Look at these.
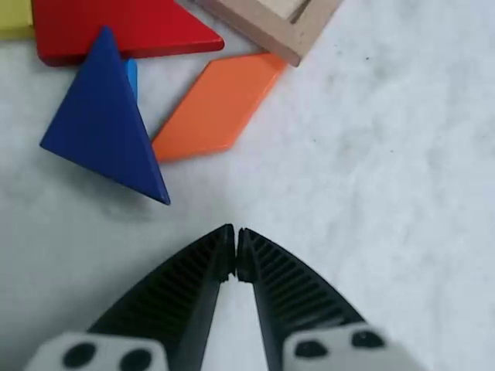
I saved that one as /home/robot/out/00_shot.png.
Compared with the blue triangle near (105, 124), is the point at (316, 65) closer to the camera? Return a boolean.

false

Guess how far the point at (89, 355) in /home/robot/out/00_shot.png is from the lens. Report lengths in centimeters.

7.0 centimetres

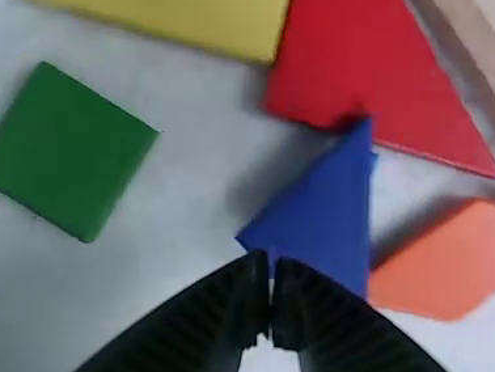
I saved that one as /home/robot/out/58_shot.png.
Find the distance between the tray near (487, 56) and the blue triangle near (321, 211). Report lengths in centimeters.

6.6 centimetres

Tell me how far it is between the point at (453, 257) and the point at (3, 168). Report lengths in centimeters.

12.2 centimetres

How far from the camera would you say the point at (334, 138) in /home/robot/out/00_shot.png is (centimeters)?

13.9 centimetres

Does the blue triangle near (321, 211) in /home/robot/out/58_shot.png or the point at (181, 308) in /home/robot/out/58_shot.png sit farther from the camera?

the blue triangle near (321, 211) in /home/robot/out/58_shot.png

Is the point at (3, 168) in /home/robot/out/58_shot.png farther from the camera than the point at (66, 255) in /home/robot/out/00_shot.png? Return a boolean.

true

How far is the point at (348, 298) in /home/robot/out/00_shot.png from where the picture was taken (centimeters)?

13.5 centimetres

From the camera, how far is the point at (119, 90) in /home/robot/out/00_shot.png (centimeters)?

11.8 centimetres

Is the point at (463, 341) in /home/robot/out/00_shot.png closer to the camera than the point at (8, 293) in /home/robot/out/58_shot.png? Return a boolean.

true

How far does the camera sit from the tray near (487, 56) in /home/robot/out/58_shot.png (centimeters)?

16.1 centimetres

